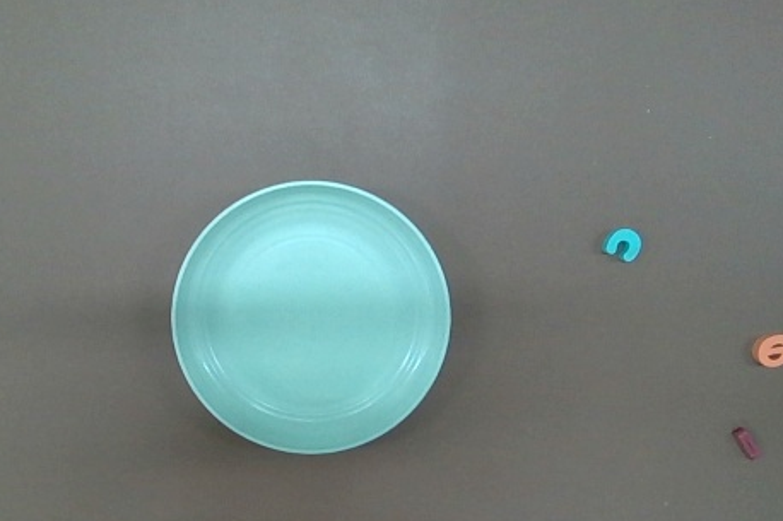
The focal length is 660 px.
Q1. Could a parallel gripper set to 4in close around the green plate?
A1. No.

